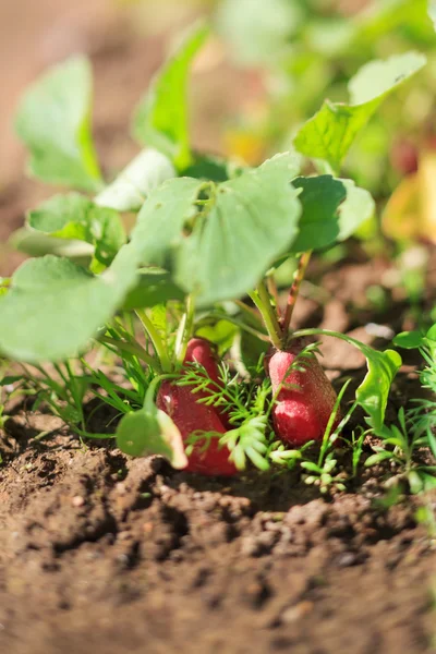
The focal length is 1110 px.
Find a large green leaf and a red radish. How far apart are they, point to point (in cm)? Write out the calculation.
Large green leaf: at (221, 229), depth ≈ 32.6 cm
Red radish: at (301, 399), depth ≈ 35.6 cm
Offset in the image plane ≈ 5.8 cm
Depth offset = 35.6 − 32.6 = 3.0 cm
Total distance = √(offset in the image plane² + depth offset²) = √(5.8² + 3.0²) = 6.5 cm
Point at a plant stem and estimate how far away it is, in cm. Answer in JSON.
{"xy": [295, 289], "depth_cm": 37.0}
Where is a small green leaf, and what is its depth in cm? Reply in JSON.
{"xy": [170, 104], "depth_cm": 43.9}
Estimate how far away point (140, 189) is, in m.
0.413
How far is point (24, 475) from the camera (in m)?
0.365
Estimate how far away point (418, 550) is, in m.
0.328
